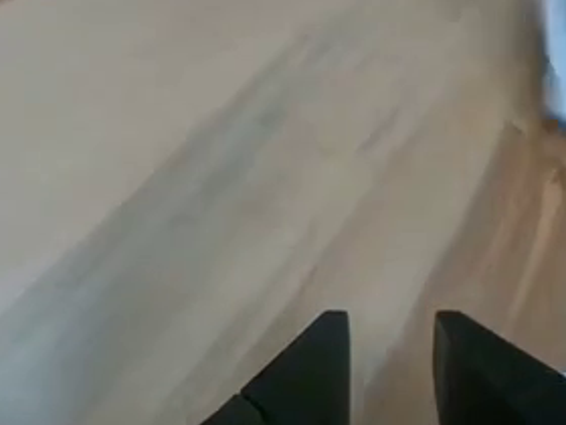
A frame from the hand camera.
Measured from the camera, the farther of pixel (273,278) and pixel (552,158) is pixel (552,158).
The straight-line distance between pixel (467,280) and pixel (114,256) is 66 millimetres.
From where the picture was taken, pixel (122,233) is about 115 millimetres away.
The actual distance between pixel (273,278) and pixel (281,264) is close to 3 millimetres.
The distance from the camera to pixel (281,264) is 119 millimetres.
The depth of pixel (376,304) is 120 millimetres.
